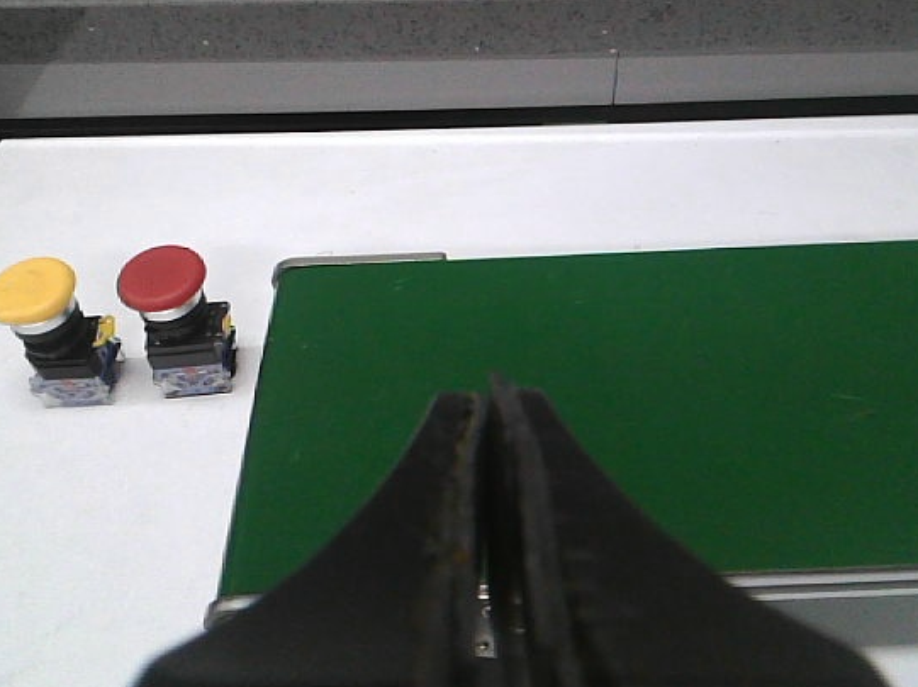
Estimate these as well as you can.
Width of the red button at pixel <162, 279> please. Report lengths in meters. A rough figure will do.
roughly 0.04 m

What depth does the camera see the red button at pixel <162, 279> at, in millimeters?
Looks like 374 mm.

